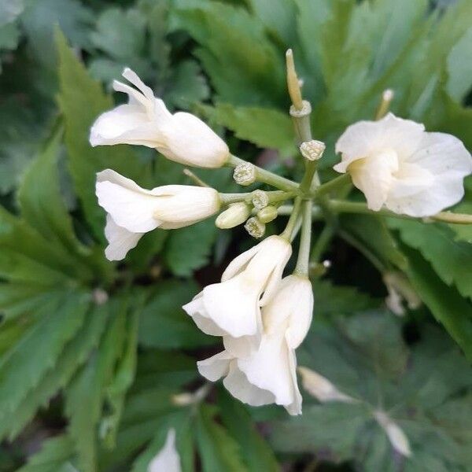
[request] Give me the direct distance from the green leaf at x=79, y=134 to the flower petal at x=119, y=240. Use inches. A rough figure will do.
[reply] 2
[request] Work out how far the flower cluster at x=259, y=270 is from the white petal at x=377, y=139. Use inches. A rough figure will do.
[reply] 1
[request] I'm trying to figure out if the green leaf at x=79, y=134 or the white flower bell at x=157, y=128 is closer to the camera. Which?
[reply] white flower bell
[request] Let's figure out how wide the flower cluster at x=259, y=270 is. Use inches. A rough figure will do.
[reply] 2
